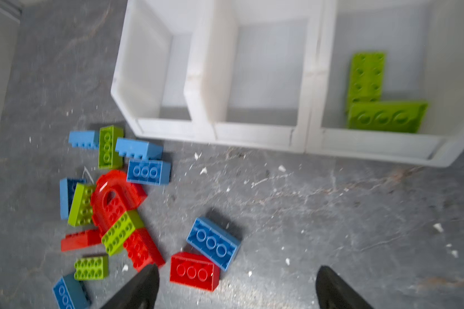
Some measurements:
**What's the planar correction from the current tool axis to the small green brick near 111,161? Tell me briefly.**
Go 20.8 cm left and 4.6 cm down.

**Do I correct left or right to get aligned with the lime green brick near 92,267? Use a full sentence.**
To grasp the lime green brick near 92,267, the jaws have to slide left.

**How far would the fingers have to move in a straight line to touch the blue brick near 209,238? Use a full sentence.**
Measured from the fingertips, the blue brick near 209,238 is 15.4 cm away.

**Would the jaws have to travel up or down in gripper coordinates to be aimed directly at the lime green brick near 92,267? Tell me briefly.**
It's down in the gripper's frame.

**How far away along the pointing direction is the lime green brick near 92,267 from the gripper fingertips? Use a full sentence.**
Along the gripper's pointing direction, the lime green brick near 92,267 lies ahead of the fingertips by 14.8 cm.

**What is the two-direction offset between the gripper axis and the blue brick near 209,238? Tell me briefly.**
Move 3.5 cm left and 9.7 cm down.

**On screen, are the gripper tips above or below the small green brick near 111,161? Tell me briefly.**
In the shot, the gripper tips are below the small green brick near 111,161.

